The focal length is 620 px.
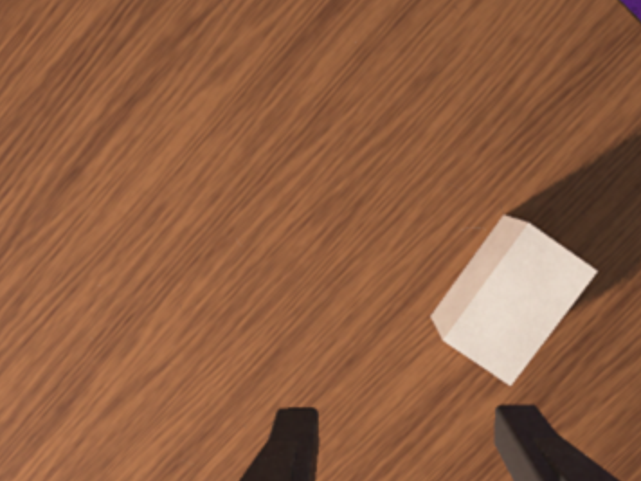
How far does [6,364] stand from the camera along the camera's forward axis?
0.274 meters

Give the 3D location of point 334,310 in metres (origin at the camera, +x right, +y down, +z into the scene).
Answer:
(0.006, 0.030, 0.263)

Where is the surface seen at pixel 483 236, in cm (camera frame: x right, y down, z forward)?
(6.8, -0.1, 25.6)

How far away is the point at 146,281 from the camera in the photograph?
26.6cm

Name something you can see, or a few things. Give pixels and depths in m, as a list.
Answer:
- block (510, 298): 0.222 m

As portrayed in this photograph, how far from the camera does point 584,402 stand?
0.262 meters

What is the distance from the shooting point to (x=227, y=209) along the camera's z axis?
26.1 centimetres

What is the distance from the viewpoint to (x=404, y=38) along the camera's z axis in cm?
24.9

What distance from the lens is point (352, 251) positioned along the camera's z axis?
260 millimetres

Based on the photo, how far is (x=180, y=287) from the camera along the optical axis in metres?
0.266

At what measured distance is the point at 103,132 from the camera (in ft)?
0.852
